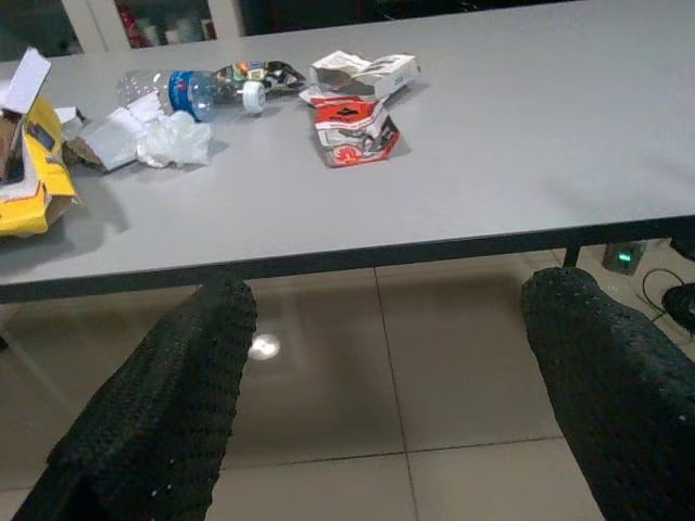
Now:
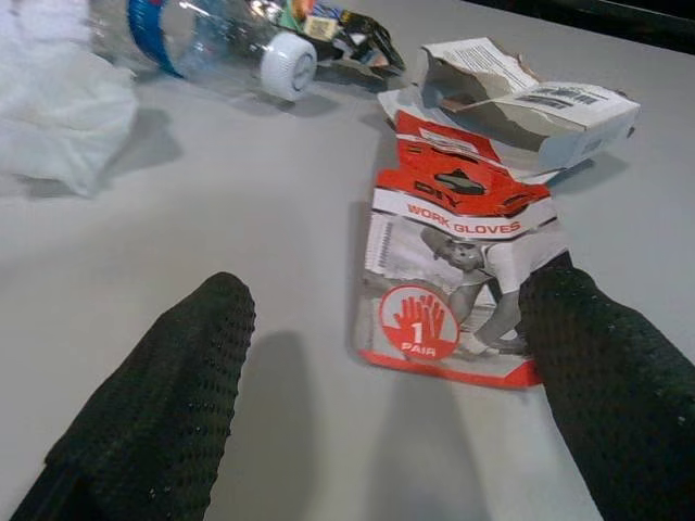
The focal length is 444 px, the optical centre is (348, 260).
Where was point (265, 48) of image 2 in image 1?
[241, 91]
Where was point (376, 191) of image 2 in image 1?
[316, 124]
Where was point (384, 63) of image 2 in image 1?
[295, 79]
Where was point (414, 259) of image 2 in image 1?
[339, 139]
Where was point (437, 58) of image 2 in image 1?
[319, 68]
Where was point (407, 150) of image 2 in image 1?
[322, 109]
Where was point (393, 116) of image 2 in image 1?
[310, 101]
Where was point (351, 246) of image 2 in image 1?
[314, 146]
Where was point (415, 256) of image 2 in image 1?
[339, 138]
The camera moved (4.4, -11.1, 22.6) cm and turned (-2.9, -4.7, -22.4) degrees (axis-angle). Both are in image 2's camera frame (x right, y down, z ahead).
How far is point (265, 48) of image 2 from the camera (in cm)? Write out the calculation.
Match in image 1: (241, 91)
Lens distortion: small
With the camera's turn undone = (241, 91) rotated by (2.9, 4.7, 22.4) degrees = (353, 46)
Parallax in x = 353 - 265 = 88 px
Pixels from centre = 353 - 348 = 5 px
Depth = (focal length * move right - pixels from centre * move ahead) / parallax = (444 * 4.4 - 5 * 22.6) / 88 = (1953.6 - 113) / 88 = 1840.6 / 88 = 20.9 cm
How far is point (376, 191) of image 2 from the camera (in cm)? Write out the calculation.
Match in image 1: (316, 124)
Lens distortion: small
With the camera's turn undone = (316, 124) rotated by (2.9, 4.7, 22.4) degrees = (411, 104)
Parallax in y = 104 - 191 = -87 px
Pixels from centre = 104 - 260 = -156 px
Depth = (focal length * move down - pixels from centre * move ahead) / parallax = (444 * (-11.1) - (-156) * 22.6) / (-87) = (-4928.4 - (-3525.6)) / (-87) = -1402.8 / (-87) = 16.1 cm
